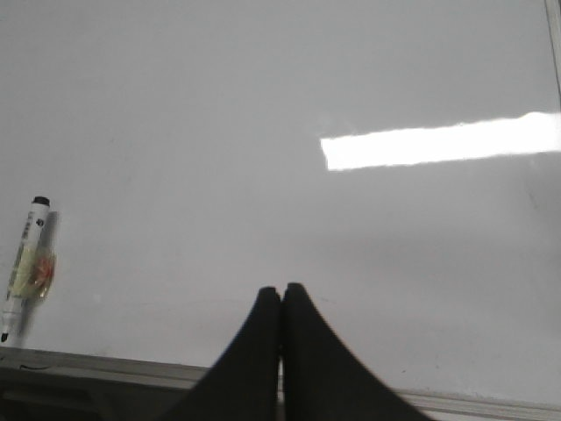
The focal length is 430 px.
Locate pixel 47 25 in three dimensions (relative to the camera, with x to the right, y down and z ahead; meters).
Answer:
(-0.273, -0.203, 0.500)

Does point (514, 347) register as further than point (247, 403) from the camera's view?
Yes

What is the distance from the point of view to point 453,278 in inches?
12.22

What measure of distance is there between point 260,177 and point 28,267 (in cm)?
22.4

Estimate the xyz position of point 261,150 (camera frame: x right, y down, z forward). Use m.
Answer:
(-0.020, -0.045, 0.380)

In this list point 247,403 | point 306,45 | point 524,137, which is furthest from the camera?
point 306,45

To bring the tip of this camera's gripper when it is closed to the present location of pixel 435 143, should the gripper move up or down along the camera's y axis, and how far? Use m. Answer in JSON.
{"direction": "up", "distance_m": 0.078}

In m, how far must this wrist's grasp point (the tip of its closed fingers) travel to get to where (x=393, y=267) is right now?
0.223

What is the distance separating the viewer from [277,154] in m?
0.375

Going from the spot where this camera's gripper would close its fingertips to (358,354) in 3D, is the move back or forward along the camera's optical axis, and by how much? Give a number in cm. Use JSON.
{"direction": "forward", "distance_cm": 19.4}

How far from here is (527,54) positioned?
34.1 centimetres

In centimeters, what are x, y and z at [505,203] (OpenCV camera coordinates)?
(16.1, 0.2, 31.5)

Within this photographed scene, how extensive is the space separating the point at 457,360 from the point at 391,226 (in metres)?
0.102

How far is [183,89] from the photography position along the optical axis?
422 millimetres

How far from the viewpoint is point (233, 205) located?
0.372m

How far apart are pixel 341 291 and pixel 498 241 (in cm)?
11.8

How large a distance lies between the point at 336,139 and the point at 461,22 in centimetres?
14.3

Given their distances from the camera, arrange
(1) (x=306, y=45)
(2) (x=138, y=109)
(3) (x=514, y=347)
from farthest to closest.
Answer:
(2) (x=138, y=109)
(1) (x=306, y=45)
(3) (x=514, y=347)

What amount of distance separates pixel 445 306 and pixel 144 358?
9.41 inches

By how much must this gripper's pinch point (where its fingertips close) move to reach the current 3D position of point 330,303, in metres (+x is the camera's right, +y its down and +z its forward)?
(0.034, 0.046, 0.211)

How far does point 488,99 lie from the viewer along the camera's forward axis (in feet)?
1.116

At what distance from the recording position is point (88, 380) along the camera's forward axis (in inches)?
14.06

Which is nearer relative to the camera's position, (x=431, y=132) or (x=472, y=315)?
(x=472, y=315)

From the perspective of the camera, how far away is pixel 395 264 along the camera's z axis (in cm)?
32.4

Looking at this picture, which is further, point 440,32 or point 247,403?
point 440,32

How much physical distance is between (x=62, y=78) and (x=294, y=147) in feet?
0.921

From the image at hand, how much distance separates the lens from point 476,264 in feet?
1.014
